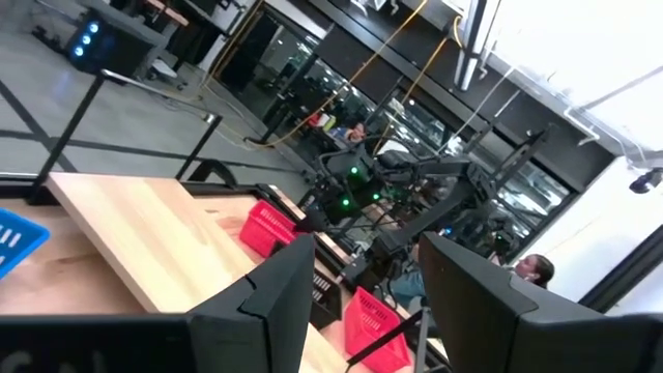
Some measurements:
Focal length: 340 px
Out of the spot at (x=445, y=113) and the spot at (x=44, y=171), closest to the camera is the spot at (x=44, y=171).
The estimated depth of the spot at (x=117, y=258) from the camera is 34 cm.
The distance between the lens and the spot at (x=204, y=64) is 452 cm.
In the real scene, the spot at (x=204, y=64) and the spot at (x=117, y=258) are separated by 479 cm, point to point.
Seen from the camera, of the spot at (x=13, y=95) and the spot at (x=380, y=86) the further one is the spot at (x=380, y=86).
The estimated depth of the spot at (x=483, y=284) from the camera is 7 cm.
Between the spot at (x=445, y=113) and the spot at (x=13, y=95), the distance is 413 cm.
